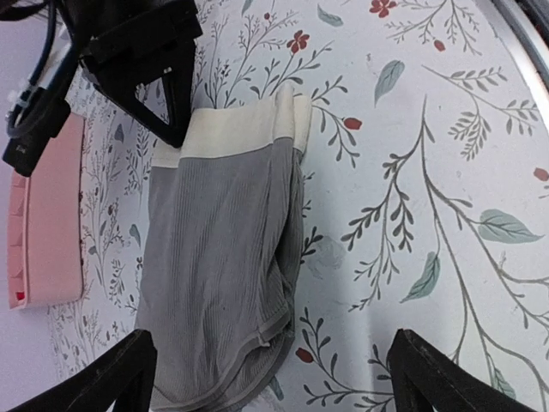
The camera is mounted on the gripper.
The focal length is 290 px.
the pink divided tray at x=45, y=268 lateral offset from the gripper axis: 0.274 m left
gripper advance to level with the ribbed grey cloth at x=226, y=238: 0.090 m
sideways offset of the ribbed grey cloth from fingertips: 0.029 m left
